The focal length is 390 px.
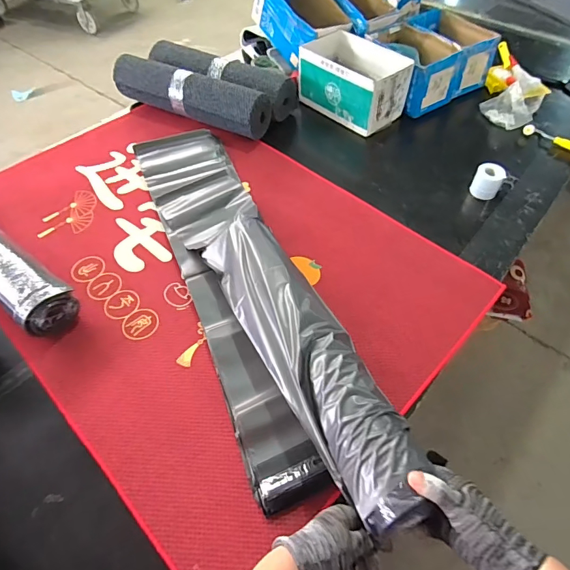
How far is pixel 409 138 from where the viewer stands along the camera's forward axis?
120.8cm

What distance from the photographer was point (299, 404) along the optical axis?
1.917ft

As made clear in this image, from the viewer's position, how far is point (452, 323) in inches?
30.07

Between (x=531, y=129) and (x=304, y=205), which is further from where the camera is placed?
(x=531, y=129)

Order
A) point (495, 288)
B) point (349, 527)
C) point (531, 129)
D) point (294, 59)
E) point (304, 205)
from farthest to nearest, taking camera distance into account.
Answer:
point (294, 59), point (531, 129), point (304, 205), point (495, 288), point (349, 527)

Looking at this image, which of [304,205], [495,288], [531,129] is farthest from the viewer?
[531,129]

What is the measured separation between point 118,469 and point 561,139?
1307mm

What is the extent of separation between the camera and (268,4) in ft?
3.720

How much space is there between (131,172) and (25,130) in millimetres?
1847

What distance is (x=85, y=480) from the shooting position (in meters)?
0.647

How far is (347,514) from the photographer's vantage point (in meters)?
0.486

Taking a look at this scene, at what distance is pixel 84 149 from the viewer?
1112 millimetres

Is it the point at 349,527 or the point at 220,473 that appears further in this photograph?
the point at 220,473

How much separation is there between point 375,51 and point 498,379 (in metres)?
1.225

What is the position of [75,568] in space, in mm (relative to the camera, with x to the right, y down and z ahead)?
(-300, 407, 571)

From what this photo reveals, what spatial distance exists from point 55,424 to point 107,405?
0.300 ft

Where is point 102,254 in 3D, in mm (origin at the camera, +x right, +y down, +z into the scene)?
(-410, -69, 898)

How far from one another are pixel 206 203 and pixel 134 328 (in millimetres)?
348

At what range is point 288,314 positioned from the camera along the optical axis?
633 millimetres

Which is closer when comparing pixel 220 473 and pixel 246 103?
pixel 220 473

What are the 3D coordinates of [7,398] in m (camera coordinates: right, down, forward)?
(-0.504, 0.207, 0.728)

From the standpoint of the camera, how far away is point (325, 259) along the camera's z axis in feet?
2.855

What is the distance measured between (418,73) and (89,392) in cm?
108.9
